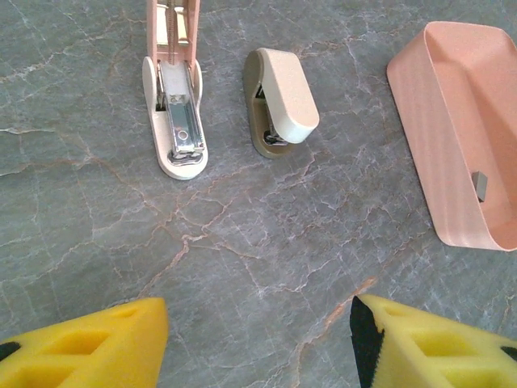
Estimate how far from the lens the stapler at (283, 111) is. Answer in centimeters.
Around 17.4 centimeters
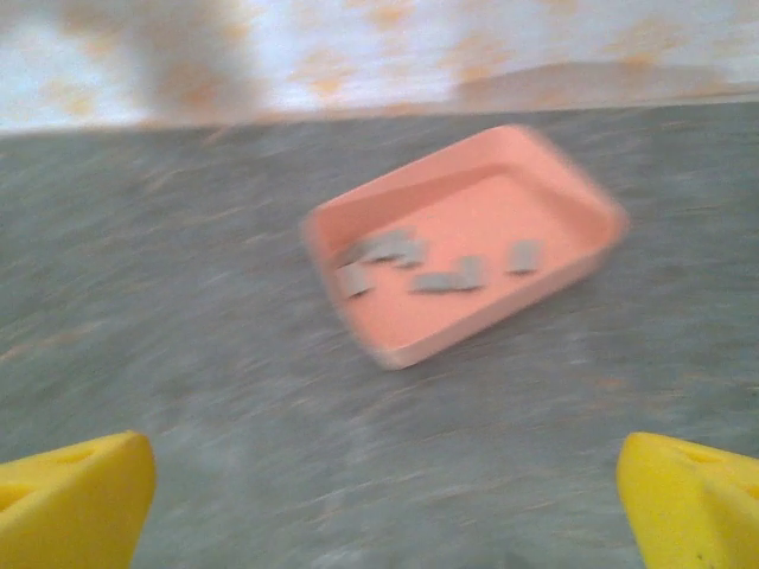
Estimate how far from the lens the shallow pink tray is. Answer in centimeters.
Around 37.3 centimeters
